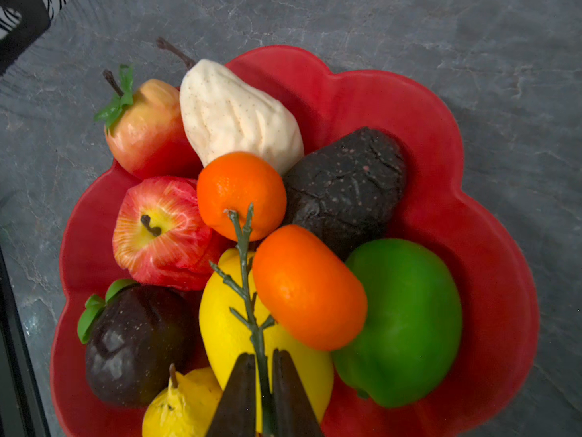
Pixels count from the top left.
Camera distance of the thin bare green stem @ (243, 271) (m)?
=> 0.104 metres.
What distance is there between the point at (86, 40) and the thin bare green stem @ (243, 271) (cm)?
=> 41.3 centimetres.
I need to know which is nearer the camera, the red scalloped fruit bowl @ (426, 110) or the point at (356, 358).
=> The point at (356, 358).
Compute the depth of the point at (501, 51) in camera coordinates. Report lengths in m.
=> 0.188 metres.
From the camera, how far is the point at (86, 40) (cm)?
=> 32.1 centimetres.
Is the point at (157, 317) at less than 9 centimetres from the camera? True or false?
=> False.
